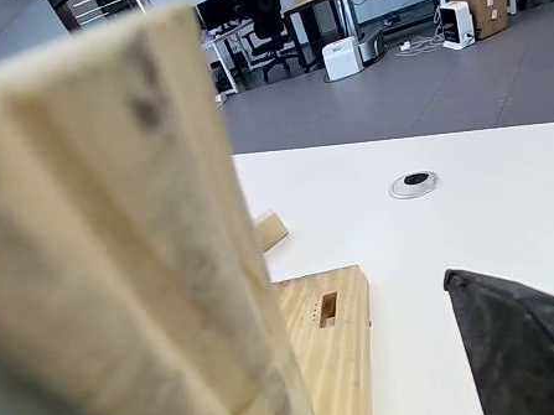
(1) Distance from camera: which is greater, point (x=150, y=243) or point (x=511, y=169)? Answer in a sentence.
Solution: Point (x=511, y=169) sits farther back.
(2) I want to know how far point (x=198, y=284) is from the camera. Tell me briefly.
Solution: Roughly 63 mm.
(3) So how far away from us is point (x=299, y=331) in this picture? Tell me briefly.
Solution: Depth: 266 mm.
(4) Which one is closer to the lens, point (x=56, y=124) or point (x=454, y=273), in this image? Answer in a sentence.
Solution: I'd say point (x=56, y=124).
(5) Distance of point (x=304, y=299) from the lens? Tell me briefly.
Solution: Estimated at 293 mm.
